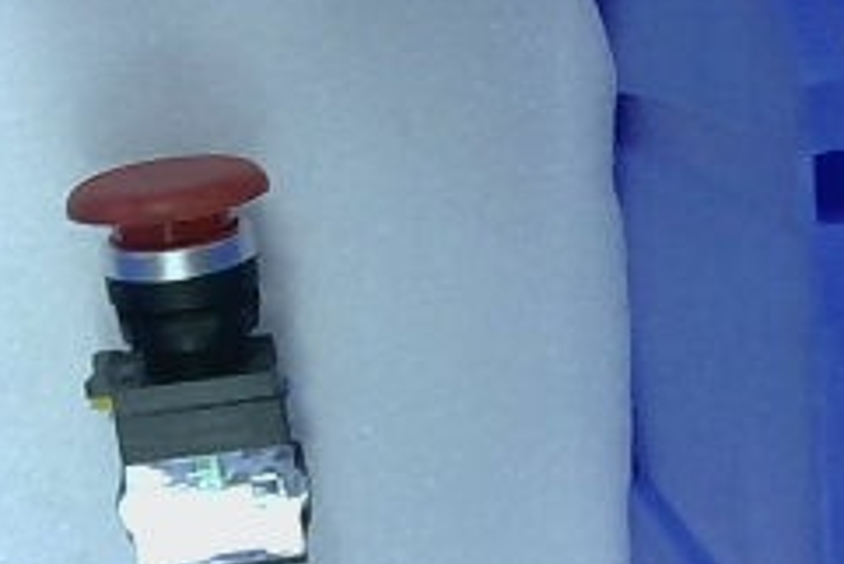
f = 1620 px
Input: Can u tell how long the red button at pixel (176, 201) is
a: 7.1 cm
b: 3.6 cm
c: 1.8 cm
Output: b
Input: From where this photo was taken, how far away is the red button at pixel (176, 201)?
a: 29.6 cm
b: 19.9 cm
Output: a
